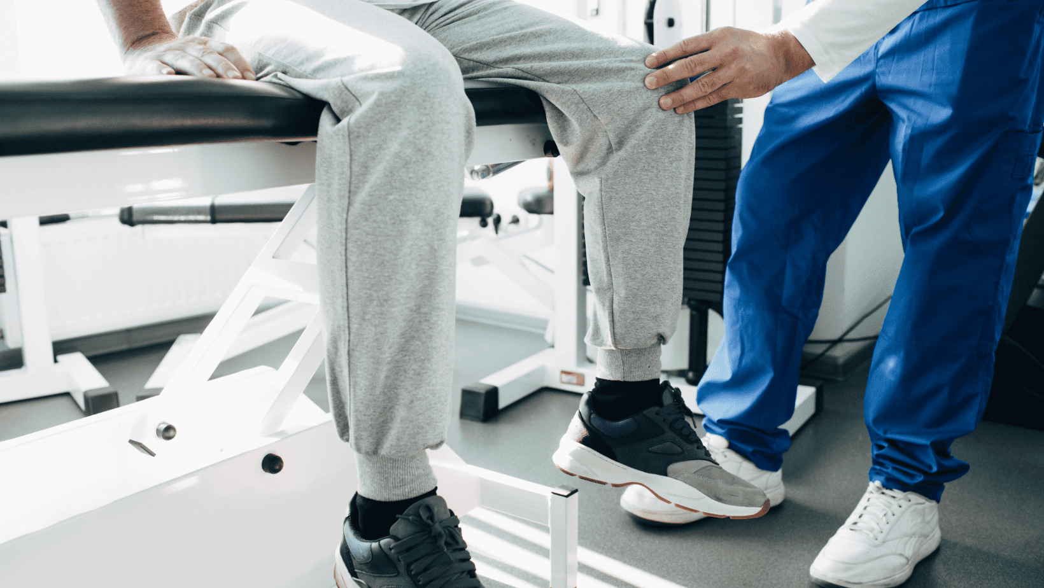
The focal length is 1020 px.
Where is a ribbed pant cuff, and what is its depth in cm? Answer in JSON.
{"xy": [395, 476], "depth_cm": 108.4}
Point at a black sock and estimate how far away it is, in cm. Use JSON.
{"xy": [381, 514], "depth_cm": 111.0}
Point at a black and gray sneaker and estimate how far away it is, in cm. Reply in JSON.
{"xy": [657, 459], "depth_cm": 132.8}
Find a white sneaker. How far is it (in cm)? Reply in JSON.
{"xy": [727, 461], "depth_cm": 166.3}
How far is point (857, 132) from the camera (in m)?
1.561
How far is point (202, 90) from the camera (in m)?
1.027
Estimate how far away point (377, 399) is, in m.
1.023
